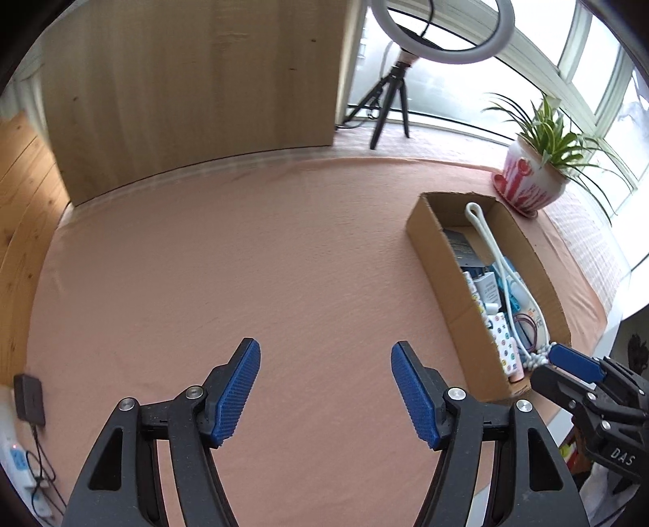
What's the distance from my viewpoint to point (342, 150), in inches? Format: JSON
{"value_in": 17.6}
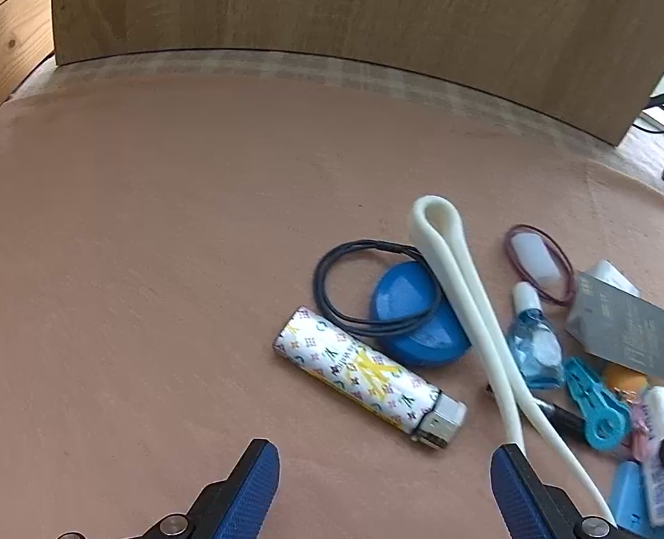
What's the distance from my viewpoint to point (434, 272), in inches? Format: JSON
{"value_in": 6.6}
